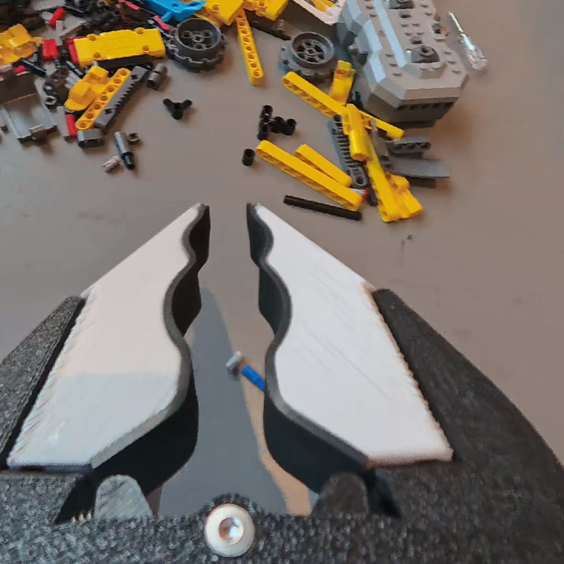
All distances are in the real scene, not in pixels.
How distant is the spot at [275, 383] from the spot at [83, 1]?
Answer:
Around 0.328 m.
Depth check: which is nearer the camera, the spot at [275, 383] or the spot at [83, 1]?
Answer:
The spot at [275, 383].
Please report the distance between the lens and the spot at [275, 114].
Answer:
Around 0.283 m.
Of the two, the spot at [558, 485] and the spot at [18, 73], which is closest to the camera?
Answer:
The spot at [558, 485].
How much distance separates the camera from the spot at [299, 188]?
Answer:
Around 0.266 m.
